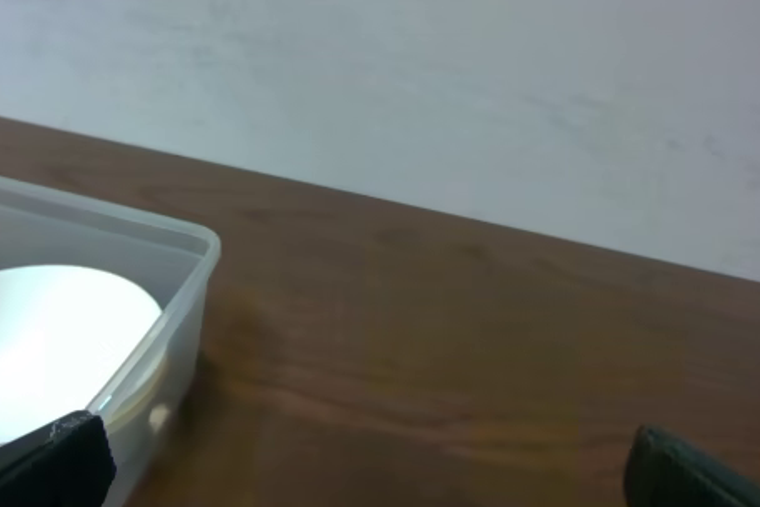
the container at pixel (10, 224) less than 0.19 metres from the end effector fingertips No
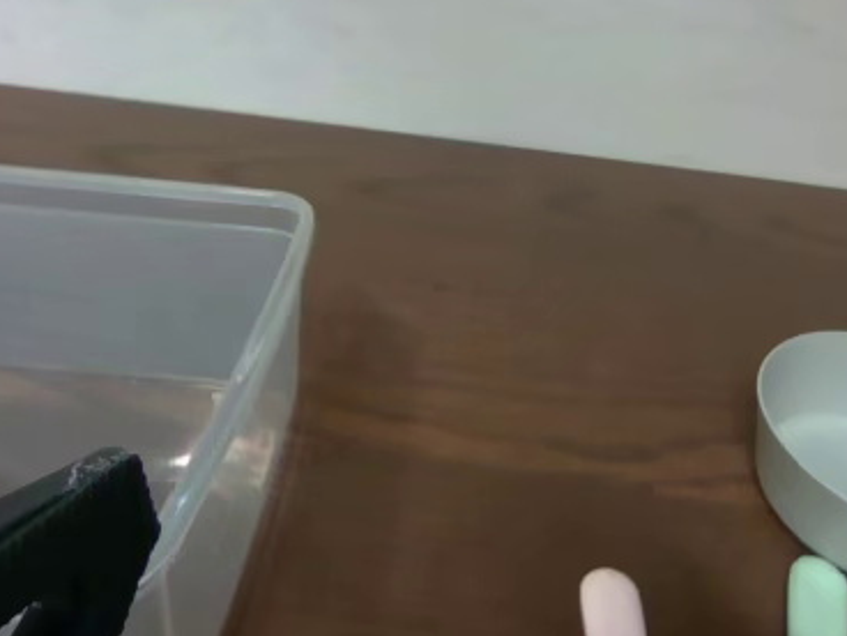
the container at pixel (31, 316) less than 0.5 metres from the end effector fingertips Yes
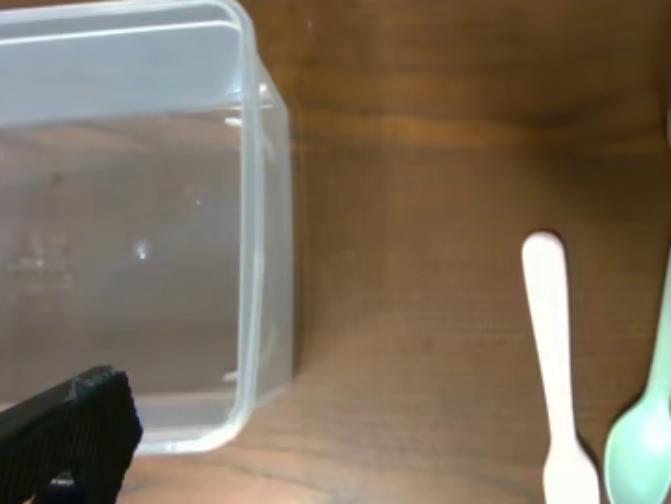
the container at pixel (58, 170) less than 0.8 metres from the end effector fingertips Yes
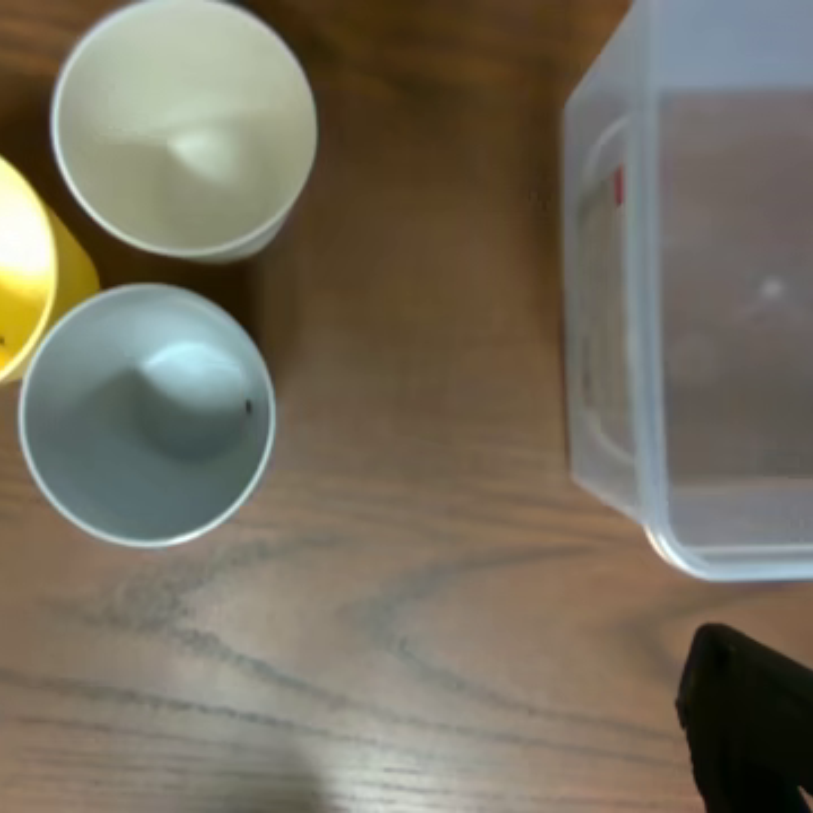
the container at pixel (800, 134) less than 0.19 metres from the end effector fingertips No
